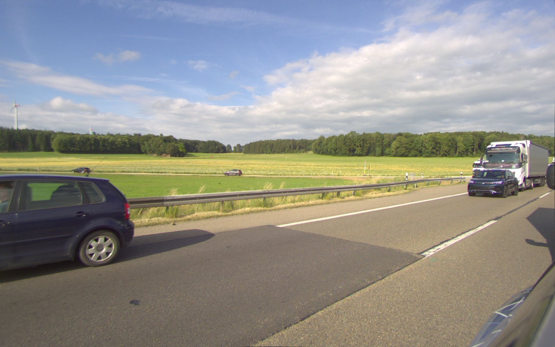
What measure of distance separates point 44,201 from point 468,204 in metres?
14.8

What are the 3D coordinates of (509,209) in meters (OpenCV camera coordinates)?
(9.20, 1.48, 11.19)

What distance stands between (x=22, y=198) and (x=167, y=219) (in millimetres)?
4098

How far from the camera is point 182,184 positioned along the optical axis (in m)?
45.7

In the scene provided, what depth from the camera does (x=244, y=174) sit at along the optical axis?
68.9 m

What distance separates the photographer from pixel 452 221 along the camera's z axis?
27.9 ft

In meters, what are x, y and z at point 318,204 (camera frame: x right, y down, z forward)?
(2.00, 1.48, 12.91)

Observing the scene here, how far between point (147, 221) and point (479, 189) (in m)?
18.4

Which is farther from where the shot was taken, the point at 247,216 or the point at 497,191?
the point at 497,191

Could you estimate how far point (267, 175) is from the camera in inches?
2533

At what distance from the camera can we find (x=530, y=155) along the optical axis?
22.8 metres

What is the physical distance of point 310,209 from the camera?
36.4 ft

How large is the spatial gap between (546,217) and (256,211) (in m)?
9.48

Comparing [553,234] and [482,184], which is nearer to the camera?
[553,234]

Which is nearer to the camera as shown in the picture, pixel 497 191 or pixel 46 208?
pixel 46 208

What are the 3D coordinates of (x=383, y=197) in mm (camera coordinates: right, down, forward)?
(6230, 1494, 16251)

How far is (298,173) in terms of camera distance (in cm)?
7571

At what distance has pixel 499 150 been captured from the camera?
2238cm

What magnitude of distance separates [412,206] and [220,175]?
184ft

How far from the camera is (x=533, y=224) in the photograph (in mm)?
8013

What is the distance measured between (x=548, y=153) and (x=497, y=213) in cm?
2824

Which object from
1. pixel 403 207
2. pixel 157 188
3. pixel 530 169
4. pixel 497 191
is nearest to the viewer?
pixel 403 207

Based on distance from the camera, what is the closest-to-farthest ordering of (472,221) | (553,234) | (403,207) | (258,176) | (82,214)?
(82,214) → (553,234) → (472,221) → (403,207) → (258,176)
